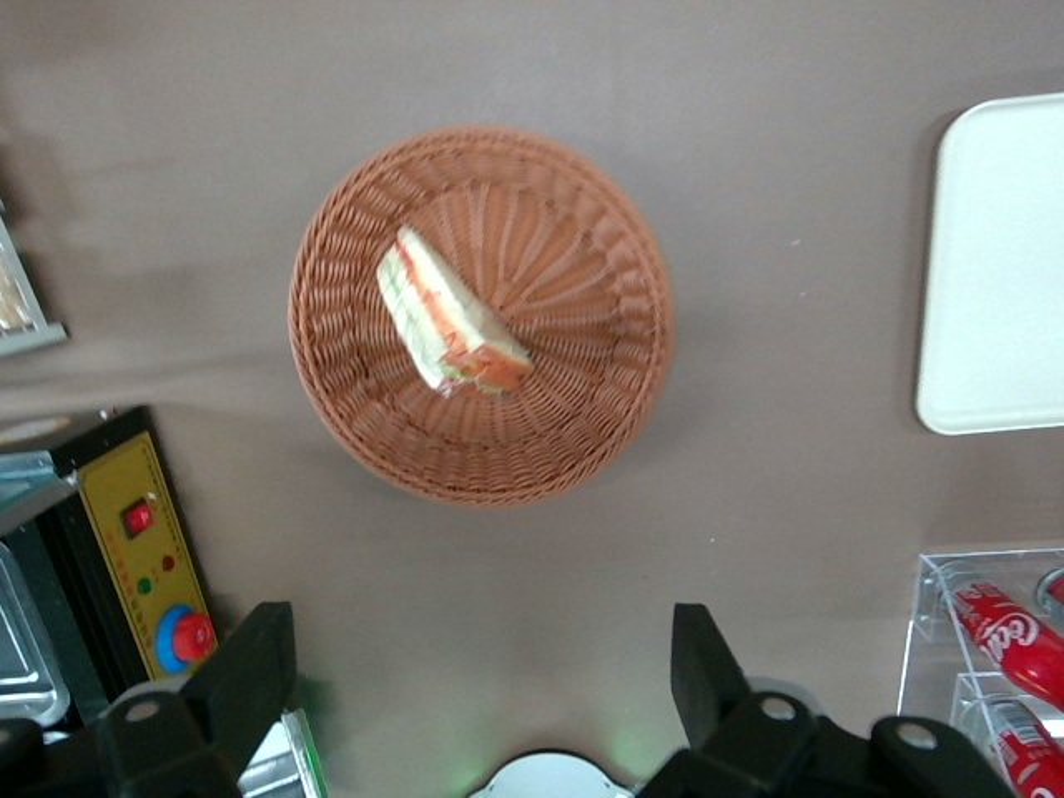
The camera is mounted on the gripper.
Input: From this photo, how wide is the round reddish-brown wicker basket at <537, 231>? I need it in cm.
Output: About 29.0 centimeters, judging by the image.
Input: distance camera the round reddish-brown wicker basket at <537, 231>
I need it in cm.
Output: About 50.9 centimeters.
